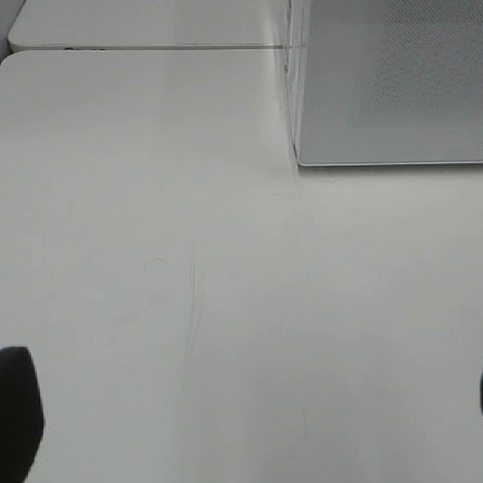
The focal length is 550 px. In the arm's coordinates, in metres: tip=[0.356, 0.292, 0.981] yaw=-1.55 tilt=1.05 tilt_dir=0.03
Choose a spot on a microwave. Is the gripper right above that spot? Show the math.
Microwave: at (397, 78)
Spot straight below the gripper: below the picture
Error right in the picture ≈ 0.113 m
Error up in the picture ≈ 0.345 m
Picture right, in the arm's axes = (cos(yaw), sin(yaw)) = (cos(-1.55), sin(-1.55)) = (0.021, -1.000)
Picture up, in the arm's axes = (-sin(yaw), cos(yaw)) = (1.000, 0.021)
Move = error right · picture right + error up · picture up = 0.113 · (0.021, -1.000) + 0.345 · (1.000, 0.021) = (0.347, -0.106) m
Goal = tip + move = (0.356, 0.292) + (0.347, -0.106) = (0.703, 0.186) m
Distance to move = √(0.347² + (-0.106)²) = 0.363 m
Lined up (within 0.02 m)? 0.363 ≥ 0.02, so no
